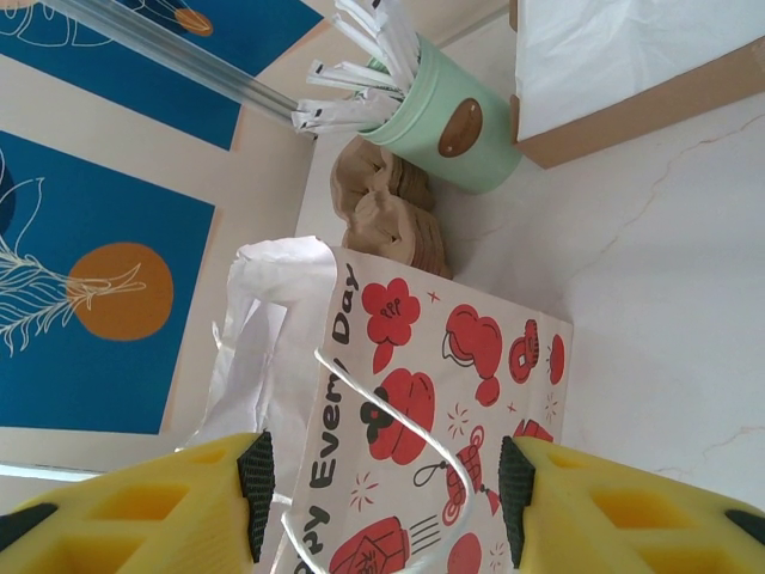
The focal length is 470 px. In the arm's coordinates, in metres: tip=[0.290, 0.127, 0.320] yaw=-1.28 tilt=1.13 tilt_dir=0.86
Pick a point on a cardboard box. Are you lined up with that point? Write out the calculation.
Cardboard box: pixel (732, 78)
Going straight down, the gripper lands: right of the image
Gap right in the image: about 0.050 m (measured in the arm's xy plane; from this camera angle, the point appears left of the landing spot)
Gap up in the image: about 0.257 m
Image right, in the arm's axes = (cos(yaw), sin(yaw)) = (cos(-1.28), sin(-1.28)) = (0.287, -0.958)
Image up, in the arm's axes = (-sin(yaw), cos(yaw)) = (0.958, 0.287)
Move = gap right * image right + gap up * image up = 0.050 * (0.287, -0.958) + 0.257 * (0.958, 0.287) = (0.261, 0.026) m
Target = tip + move = (0.290, 0.127) + (0.261, 0.026) = (0.551, 0.153) m
Distance to move = sqrt(0.261^2 + 0.026^2) = 0.262 m
Lined up (within 0.02 m)? 0.262 >= 0.02, so no
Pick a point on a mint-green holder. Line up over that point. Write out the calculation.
Mint-green holder: pixel (442, 86)
Going straight down, the gripper lands: right of the image
Gap right in the image: about -0.129 m
Gap up in the image: about 0.323 m
Image right, in the arm's axes = (cos(yaw), sin(yaw)) = (cos(-1.28), sin(-1.28)) = (0.287, -0.958)
Image up, in the arm's axes = (-sin(yaw), cos(yaw)) = (0.958, 0.287)
Move = gap right * image right + gap up * image up = -0.129 * (0.287, -0.958) + 0.323 * (0.958, 0.287) = (0.272, 0.216) m
Target = tip + move = (0.290, 0.127) + (0.272, 0.216) = (0.562, 0.343) m
Distance to move = sqrt(0.272^2 + 0.216^2) = 0.347 m
Lined up before the move (within 0.02 m)? 0.347 >= 0.02, so no
